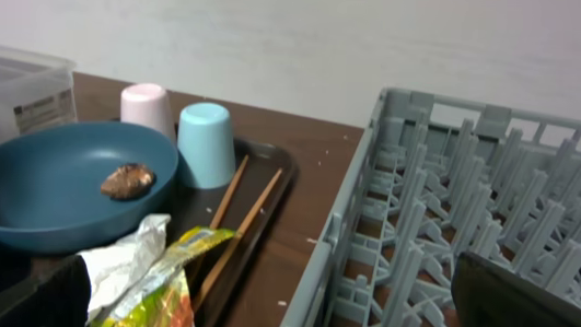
how far away is the spot at pixel (x=346, y=81) from the spot at pixel (x=0, y=160)
Answer in inches.
Answer: about 19.0 inches
In this picture, how far from the camera is the spot at pixel (x=379, y=112)? Answer in inches.
Answer: about 16.4 inches
What's the range from the camera to the spot at pixel (x=146, y=36)? Answer in inches.
Answer: about 25.7 inches
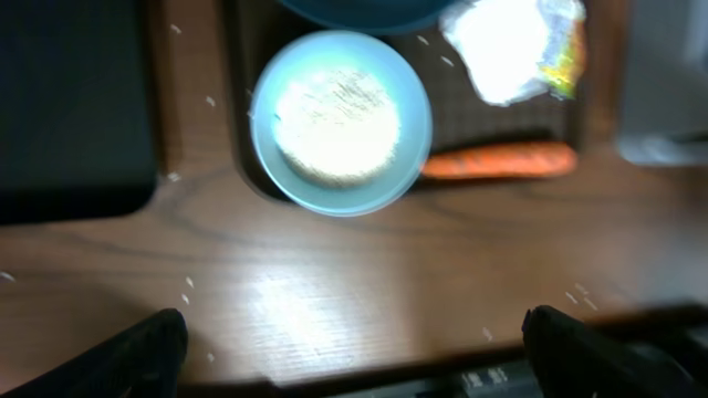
how far away is the spot at pixel (x=602, y=306) from the spot at pixel (x=128, y=278)
Answer in inches.
Answer: about 17.4 inches
In this picture, how far from the camera is the spot at pixel (x=77, y=67)? Answer in inches.
Answer: about 9.7 inches
What's the range from the camera to the spot at pixel (x=118, y=237)? Answer in inches.
Answer: about 10.5 inches
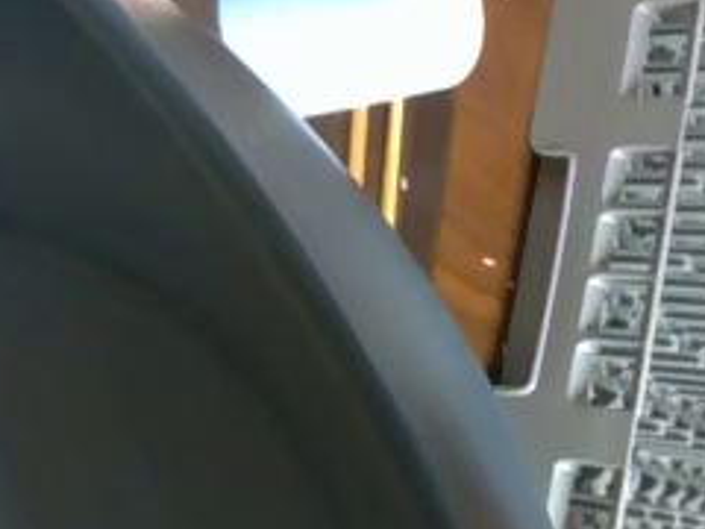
how far away is the spot at pixel (x=583, y=151) from the spot at pixel (x=539, y=283)
Answer in inches.
Answer: about 3.3 inches
In this picture, how far from the camera is the spot at pixel (x=539, y=283)? Answer in inches.
Answer: about 22.6 inches
What's the range from the camera to the spot at pixel (x=530, y=33)? Answer in inches.
Answer: about 23.3 inches
